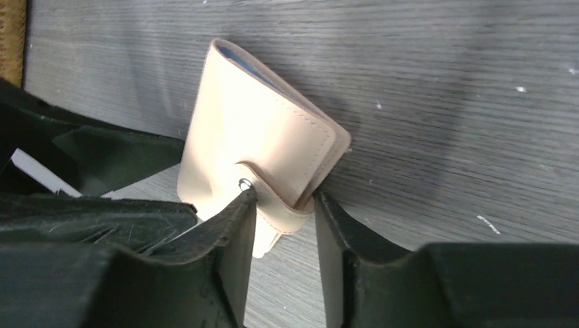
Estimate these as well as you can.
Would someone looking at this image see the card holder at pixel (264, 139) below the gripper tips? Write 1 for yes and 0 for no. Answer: 0.
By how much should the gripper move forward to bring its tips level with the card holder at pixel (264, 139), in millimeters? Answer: Approximately 12 mm.
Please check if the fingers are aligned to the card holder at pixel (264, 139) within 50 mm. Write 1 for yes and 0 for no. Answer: 1
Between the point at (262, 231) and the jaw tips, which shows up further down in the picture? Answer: The point at (262, 231).
